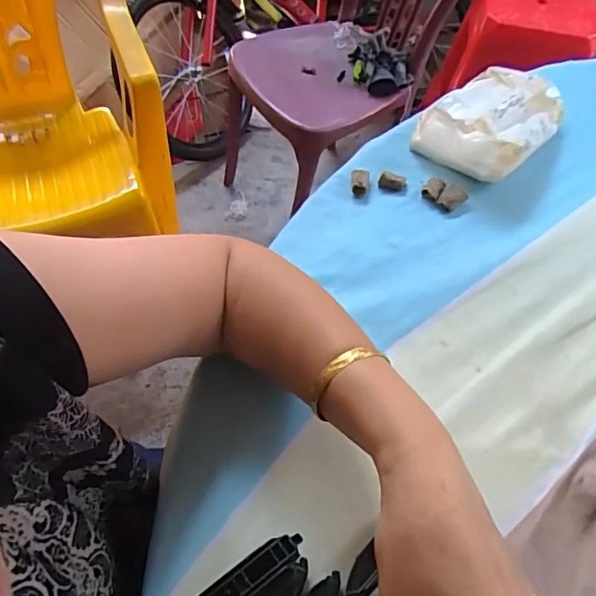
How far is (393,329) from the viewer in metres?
0.414

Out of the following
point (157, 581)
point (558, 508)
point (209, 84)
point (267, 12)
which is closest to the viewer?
point (157, 581)

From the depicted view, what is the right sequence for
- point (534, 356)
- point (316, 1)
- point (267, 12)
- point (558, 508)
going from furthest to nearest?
1. point (267, 12)
2. point (316, 1)
3. point (534, 356)
4. point (558, 508)

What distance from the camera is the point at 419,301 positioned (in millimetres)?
429

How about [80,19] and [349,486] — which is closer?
[349,486]

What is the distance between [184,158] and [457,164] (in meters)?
1.341

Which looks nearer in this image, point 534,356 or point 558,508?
point 558,508

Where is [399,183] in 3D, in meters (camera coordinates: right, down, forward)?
(0.096, -0.109, 0.501)

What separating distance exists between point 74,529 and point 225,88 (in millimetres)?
1730

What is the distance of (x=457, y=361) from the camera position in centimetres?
40.1

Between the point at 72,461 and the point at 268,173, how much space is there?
1562mm

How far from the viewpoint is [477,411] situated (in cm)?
37.8

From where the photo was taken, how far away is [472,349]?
407 mm

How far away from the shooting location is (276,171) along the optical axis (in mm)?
1778

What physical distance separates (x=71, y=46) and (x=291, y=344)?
1.598m

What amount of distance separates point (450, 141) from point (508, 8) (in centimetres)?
119.3

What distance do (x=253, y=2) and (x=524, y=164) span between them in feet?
6.897

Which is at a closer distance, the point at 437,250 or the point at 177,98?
the point at 437,250

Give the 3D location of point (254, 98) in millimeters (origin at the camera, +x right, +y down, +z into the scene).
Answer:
(-107, -479, 1250)

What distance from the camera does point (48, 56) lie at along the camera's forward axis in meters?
1.231

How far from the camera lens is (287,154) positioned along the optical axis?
1809 millimetres

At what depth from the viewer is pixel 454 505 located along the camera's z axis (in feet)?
0.757

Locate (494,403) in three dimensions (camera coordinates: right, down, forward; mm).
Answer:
(143, 77, 383)
